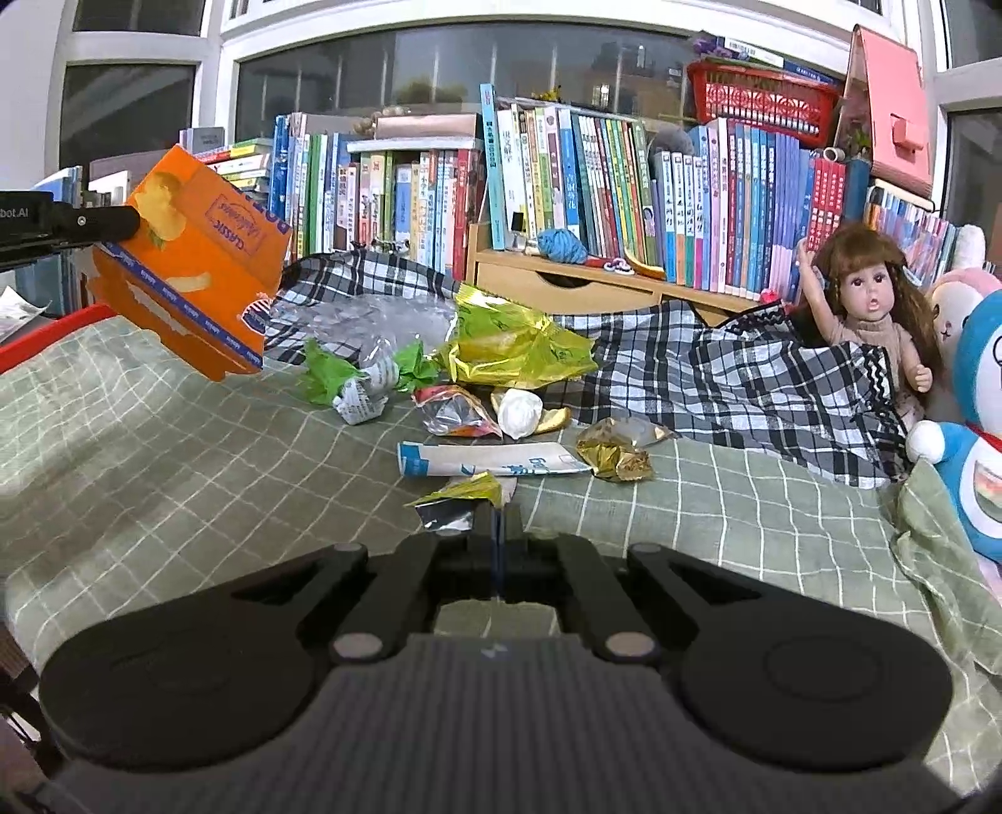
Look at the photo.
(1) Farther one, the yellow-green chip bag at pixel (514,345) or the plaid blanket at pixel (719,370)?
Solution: plaid blanket
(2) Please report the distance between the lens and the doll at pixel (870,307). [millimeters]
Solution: 359
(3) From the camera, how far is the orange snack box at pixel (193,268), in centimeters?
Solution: 22.6
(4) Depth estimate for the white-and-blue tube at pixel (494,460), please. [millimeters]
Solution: 305
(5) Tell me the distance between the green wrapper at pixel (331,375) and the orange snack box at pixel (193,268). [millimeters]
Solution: 145
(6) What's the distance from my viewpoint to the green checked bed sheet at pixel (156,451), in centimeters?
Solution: 28.8
